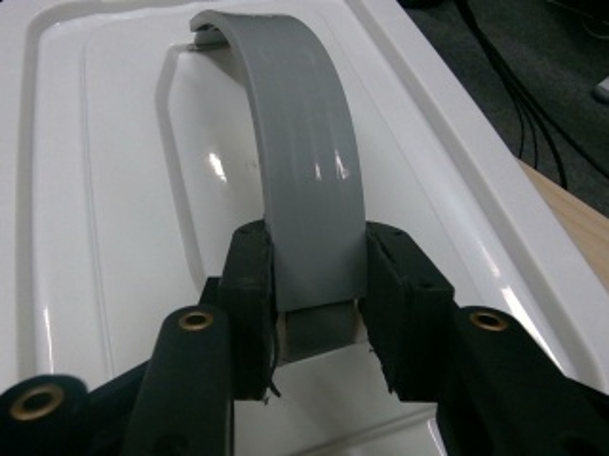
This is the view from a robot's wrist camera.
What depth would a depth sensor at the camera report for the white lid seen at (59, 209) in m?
0.187 m.

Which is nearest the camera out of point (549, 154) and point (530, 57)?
Point (549, 154).

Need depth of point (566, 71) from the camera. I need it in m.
1.421 m.

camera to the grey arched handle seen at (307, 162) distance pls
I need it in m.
0.098 m.

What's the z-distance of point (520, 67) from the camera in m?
1.406 m.

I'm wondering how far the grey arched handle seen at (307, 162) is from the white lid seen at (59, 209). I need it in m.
0.146 m.

